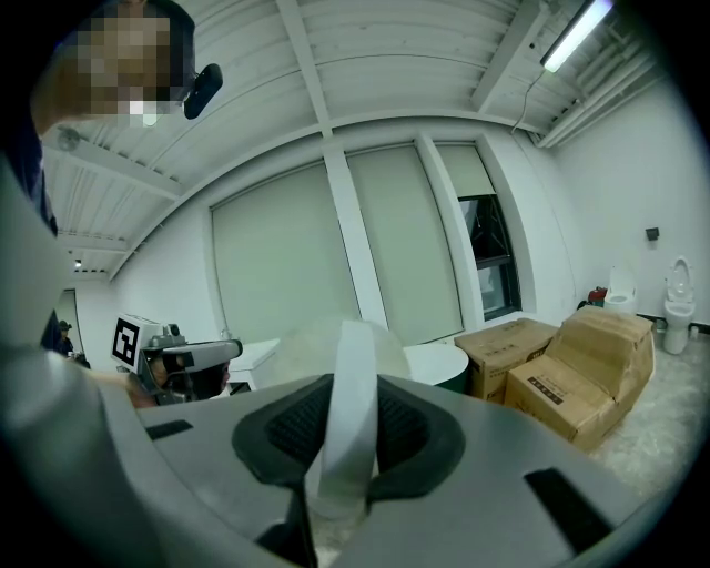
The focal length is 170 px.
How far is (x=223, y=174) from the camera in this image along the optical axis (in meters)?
1.406

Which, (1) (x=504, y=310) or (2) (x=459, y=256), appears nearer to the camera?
(2) (x=459, y=256)

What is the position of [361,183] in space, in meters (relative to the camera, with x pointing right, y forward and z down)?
(0.051, 1.522, -1.050)

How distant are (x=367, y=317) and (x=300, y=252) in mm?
885

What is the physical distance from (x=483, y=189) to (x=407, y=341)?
1.894 m

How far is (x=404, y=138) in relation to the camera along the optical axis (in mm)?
1400

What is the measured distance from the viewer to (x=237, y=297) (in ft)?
5.268

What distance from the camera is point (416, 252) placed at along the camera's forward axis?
1.532 m

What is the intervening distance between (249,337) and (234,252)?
0.950 metres

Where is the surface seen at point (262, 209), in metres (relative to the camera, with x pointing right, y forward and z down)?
(-0.998, 1.559, -0.845)

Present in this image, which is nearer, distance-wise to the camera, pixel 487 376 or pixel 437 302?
pixel 487 376

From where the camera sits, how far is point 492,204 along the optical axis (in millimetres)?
1554

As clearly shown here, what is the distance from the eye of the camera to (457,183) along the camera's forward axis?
4.871 ft

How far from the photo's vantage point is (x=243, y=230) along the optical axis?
1.578 meters

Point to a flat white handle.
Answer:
(350, 411)

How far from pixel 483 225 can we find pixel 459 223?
28.06 inches

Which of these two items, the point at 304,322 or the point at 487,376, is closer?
the point at 487,376

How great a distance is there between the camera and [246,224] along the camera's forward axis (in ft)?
5.164
